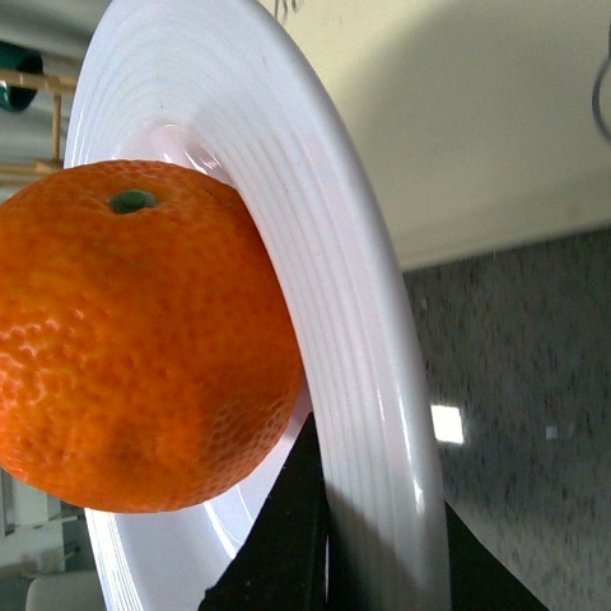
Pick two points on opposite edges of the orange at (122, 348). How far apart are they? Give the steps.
Actual size ≈ 7.1 cm
Endpoints: (69, 169), (170, 510)
Size in the image = sqrt((170 - 69)^2 + (510 - 169)^2) = 356 px
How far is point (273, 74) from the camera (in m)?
0.070
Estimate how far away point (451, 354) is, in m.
0.231
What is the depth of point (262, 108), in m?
0.074
